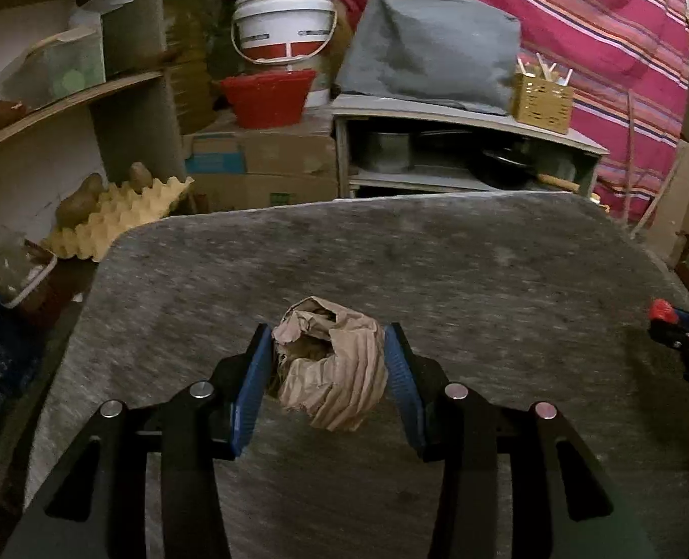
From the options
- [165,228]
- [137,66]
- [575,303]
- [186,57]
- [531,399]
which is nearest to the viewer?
[531,399]

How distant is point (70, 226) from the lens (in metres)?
0.453

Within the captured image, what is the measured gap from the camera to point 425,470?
6.20 inches

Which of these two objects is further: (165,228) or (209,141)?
(209,141)

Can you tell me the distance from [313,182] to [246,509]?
22.93 inches

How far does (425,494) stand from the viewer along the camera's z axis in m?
0.146

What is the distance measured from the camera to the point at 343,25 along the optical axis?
72.0 centimetres

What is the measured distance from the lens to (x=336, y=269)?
28.7 cm

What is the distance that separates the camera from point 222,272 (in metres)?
0.278

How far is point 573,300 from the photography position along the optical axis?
251 millimetres

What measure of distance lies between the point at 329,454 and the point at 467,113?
0.781m

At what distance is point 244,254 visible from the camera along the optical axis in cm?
29.6

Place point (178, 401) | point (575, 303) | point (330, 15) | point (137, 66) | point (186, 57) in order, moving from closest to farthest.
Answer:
point (178, 401) < point (575, 303) < point (137, 66) < point (186, 57) < point (330, 15)

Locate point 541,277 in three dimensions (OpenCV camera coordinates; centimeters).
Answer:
(20.5, 0.2, 27.8)

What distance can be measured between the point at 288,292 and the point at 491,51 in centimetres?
76.8

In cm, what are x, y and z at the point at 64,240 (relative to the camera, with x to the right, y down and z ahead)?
(-56.0, -6.5, 43.4)

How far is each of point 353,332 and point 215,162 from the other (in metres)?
0.640

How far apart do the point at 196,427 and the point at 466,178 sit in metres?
0.906

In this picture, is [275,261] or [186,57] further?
[186,57]

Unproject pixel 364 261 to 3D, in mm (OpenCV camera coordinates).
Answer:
(19, -17, 295)

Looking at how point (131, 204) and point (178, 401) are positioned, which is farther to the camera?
point (131, 204)

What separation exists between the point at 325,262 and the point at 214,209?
519mm

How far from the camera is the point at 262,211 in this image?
34.6cm
